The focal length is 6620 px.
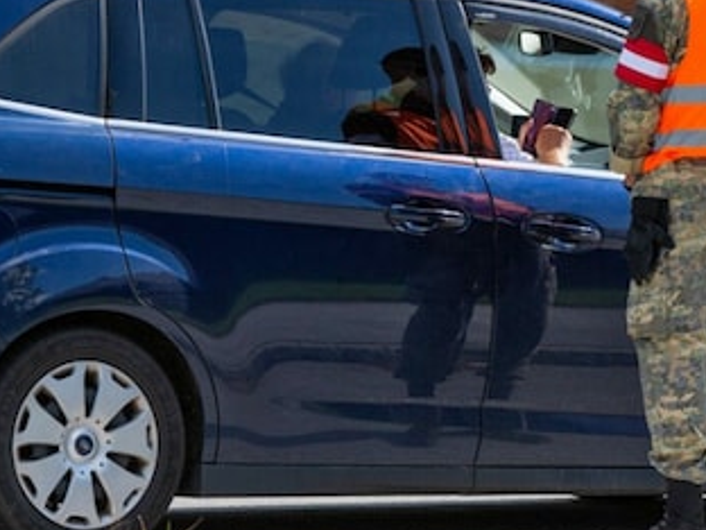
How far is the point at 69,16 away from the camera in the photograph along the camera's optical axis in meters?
17.7

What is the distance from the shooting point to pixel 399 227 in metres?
18.0

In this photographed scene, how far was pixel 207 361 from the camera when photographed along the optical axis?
17509 millimetres

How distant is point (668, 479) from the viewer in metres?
18.0

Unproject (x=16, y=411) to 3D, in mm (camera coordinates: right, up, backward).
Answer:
(-864, -375, -17032)

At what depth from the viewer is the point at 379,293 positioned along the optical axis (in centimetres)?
1791

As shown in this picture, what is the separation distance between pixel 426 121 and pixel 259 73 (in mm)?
614

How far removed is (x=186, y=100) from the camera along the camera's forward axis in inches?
704

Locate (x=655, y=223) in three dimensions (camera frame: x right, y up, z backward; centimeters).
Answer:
(81, 11, -1769)

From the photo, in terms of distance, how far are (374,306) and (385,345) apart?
0.37ft

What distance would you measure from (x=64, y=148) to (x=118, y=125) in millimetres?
357

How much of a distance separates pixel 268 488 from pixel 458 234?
0.92 metres

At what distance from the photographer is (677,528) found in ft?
59.0

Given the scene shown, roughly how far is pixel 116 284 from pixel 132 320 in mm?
284

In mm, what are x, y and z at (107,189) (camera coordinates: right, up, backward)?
(-640, 198, -17277)

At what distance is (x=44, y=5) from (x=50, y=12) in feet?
0.13

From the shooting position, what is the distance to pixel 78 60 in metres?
17.7

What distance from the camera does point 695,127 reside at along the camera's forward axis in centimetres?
1771
